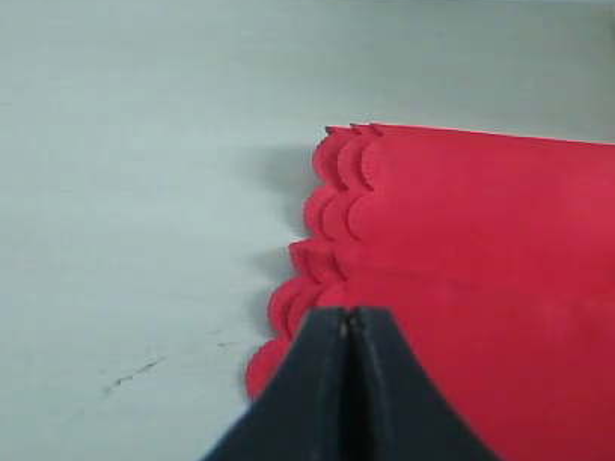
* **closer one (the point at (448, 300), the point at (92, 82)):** point at (448, 300)
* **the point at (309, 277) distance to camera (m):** 0.376
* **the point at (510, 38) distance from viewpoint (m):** 0.590
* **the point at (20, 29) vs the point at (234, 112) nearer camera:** point at (234, 112)
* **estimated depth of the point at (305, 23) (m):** 0.610
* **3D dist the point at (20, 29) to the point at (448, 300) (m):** 0.432
